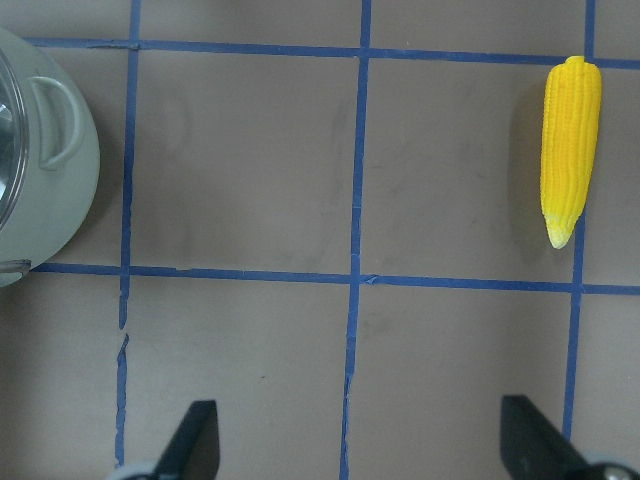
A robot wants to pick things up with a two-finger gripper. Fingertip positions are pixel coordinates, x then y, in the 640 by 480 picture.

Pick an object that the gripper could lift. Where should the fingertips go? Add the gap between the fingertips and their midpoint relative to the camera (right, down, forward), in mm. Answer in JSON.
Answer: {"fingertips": [[524, 156], [601, 137]], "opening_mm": 81, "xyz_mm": [246, -97, 472]}

